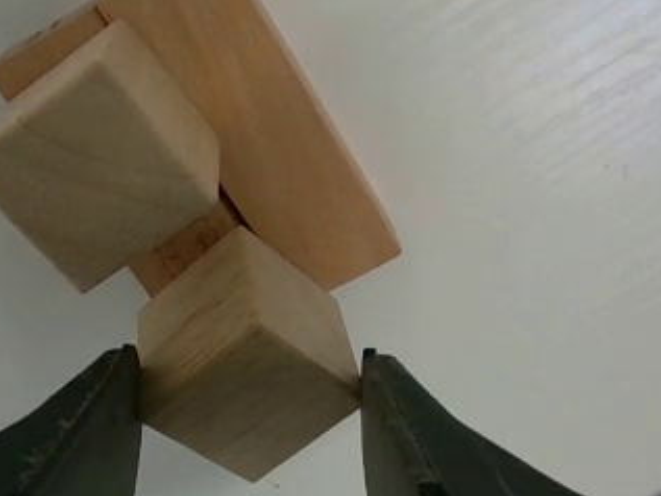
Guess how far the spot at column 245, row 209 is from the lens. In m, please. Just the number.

0.164

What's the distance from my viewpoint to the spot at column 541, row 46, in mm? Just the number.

168

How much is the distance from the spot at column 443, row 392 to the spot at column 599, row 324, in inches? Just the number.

1.6

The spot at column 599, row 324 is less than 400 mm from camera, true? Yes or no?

yes

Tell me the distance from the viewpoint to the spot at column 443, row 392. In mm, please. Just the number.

209

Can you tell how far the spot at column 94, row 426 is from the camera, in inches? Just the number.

4.2

